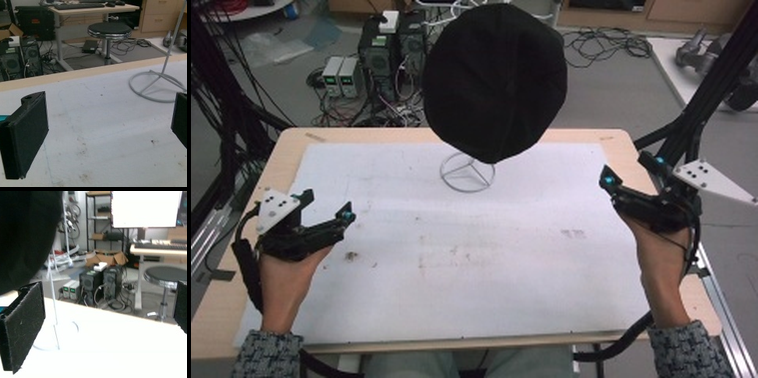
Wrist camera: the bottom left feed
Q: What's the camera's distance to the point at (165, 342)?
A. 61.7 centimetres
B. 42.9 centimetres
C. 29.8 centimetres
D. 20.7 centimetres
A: B.
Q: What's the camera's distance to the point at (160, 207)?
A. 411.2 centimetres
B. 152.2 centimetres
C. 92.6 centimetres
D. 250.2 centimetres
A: B.
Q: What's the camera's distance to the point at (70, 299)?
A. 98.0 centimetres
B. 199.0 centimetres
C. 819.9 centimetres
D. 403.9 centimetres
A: B.
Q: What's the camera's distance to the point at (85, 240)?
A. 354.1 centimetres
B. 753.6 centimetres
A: A.
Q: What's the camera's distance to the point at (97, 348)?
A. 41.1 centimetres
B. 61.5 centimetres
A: A.
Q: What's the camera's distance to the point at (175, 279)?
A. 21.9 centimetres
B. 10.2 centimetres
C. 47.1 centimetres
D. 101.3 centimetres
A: D.
